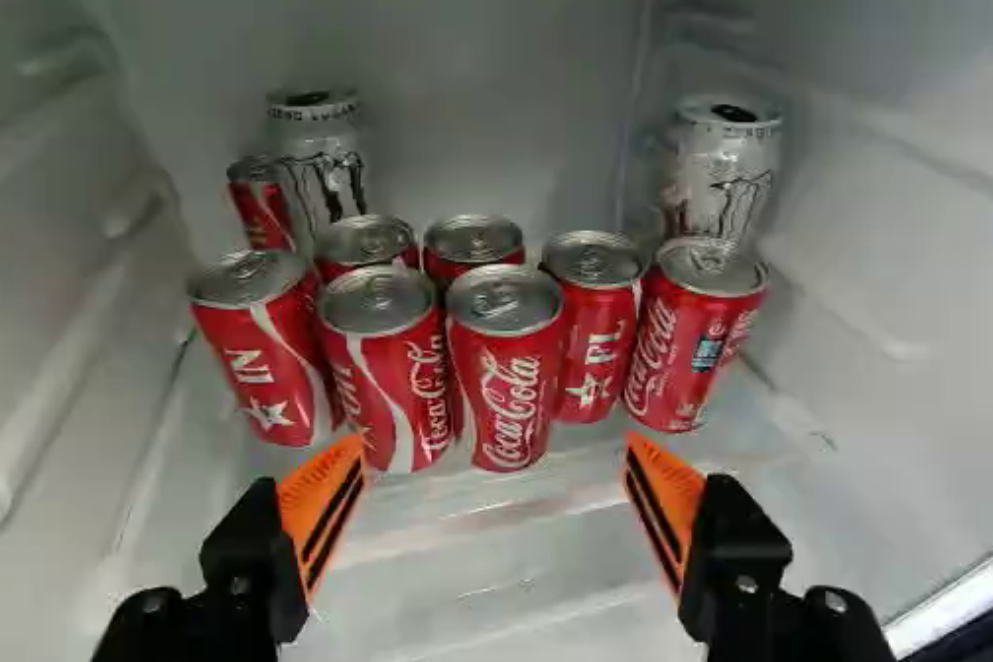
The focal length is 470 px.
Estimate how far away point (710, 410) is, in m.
0.30
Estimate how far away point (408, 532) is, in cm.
23.9
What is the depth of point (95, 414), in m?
0.23
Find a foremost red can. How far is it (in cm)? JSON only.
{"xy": [249, 300], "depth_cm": 21.2}
